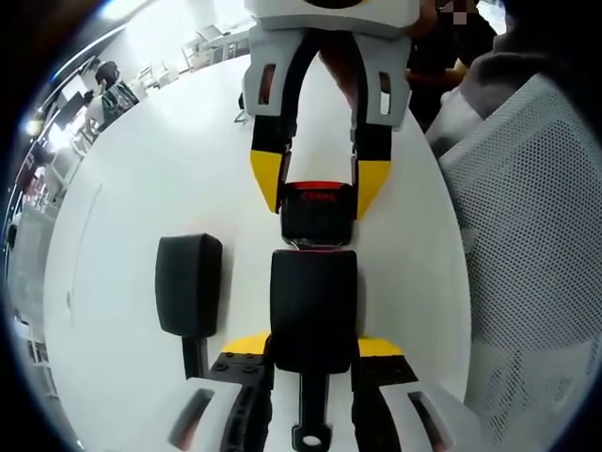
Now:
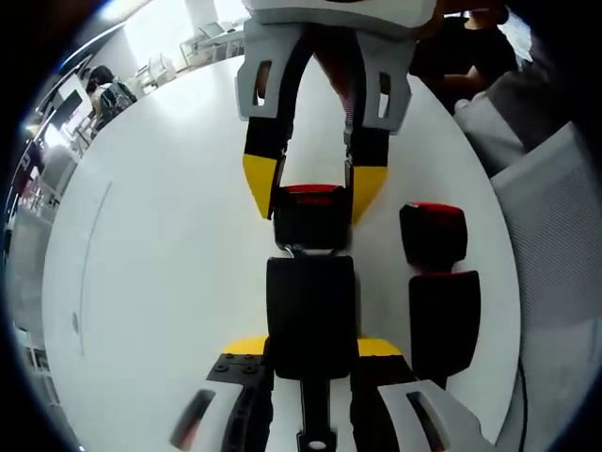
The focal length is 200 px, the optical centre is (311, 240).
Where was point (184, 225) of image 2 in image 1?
[140, 210]
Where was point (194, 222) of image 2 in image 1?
[145, 208]
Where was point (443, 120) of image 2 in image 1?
hidden
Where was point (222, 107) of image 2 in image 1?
[185, 113]
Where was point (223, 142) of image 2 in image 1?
[176, 144]
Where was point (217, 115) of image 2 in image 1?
[180, 120]
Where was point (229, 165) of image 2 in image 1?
[175, 162]
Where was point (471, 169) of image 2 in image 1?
[410, 145]
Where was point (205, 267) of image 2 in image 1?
[146, 241]
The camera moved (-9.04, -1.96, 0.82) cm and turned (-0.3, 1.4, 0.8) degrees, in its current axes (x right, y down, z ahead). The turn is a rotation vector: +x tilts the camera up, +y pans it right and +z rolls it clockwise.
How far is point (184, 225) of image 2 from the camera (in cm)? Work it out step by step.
Match in image 1: (140, 210)
Lens distortion: too large to triangulate
Depth by eye ~ 15.6 cm
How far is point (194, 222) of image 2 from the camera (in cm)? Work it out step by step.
Match in image 1: (145, 208)
Lens distortion: too large to triangulate
Depth by eye ~ 15.6 cm
